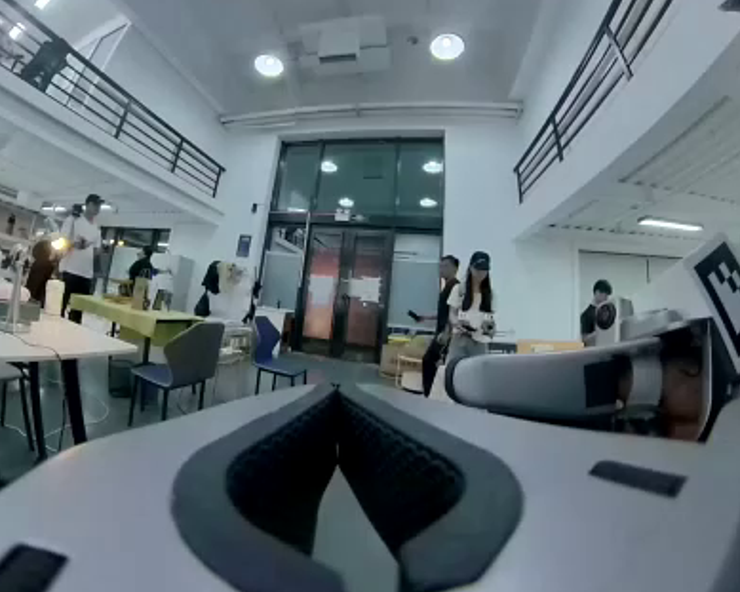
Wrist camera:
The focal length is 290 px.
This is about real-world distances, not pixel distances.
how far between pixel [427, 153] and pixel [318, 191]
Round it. About 2.2 m
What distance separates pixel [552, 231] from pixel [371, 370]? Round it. About 3.7 m
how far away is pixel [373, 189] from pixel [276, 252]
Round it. About 2.2 m
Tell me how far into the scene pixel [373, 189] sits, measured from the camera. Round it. About 5.0 m
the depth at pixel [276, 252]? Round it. About 5.1 m
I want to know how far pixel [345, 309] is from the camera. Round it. About 5.0 m
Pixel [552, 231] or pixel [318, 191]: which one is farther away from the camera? Pixel [318, 191]
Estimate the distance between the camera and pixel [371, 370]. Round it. About 4.5 m
